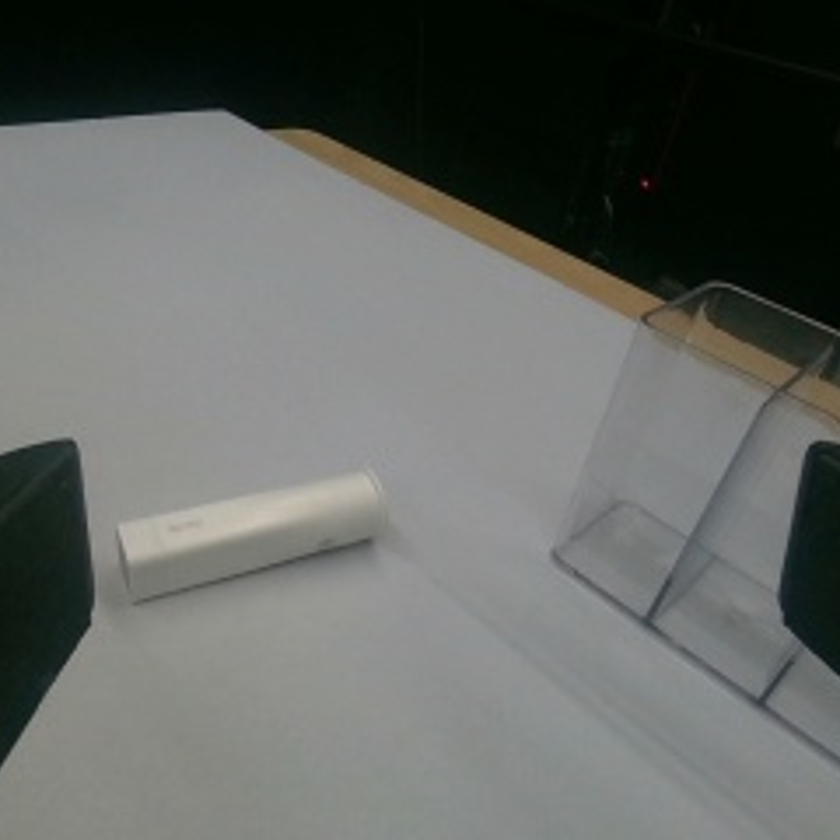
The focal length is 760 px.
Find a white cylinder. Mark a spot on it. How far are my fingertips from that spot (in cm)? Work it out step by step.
Where the fingertips would meet: at (413, 464), depth ≈ 11.2 cm
White cylinder: at (215, 540), depth ≈ 24.2 cm
Ahead = object depth - fingertip depth = 24.2 - 11.2 = 13.0 cm
Right of the fingertips ≈ -5.3 cm
Down from the fingertips ≈ 3.2 cm
Straight-line distance = sqrt(ahead^2 + right^2 + down^2) = sqrt(13.0^2 + (-5.3)^2 + 3.2^2) = 14.4 cm
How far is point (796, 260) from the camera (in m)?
1.738
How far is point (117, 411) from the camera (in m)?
0.319
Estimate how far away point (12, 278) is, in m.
0.398
